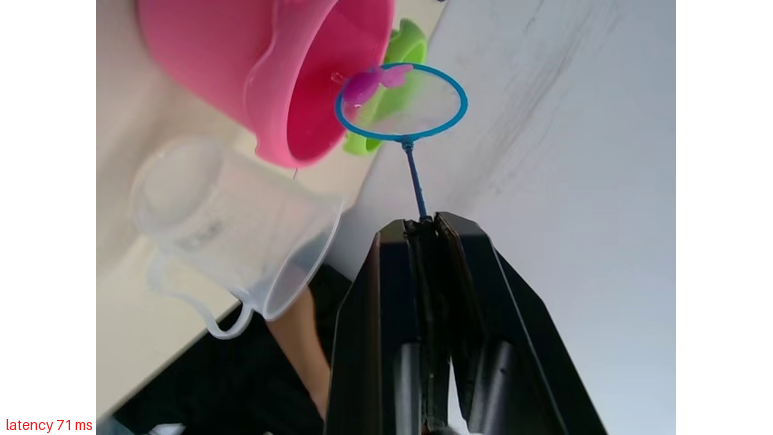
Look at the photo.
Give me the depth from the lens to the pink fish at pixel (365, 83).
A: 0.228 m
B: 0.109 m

A

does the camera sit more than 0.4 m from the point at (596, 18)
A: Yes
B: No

A

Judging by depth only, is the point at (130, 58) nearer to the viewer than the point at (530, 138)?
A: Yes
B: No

A

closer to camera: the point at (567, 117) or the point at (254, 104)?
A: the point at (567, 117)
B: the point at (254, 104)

B

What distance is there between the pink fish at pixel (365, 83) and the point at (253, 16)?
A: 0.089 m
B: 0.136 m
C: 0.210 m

A

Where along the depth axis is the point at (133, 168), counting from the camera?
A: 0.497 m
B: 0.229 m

B

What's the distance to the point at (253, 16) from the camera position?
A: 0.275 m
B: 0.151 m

B

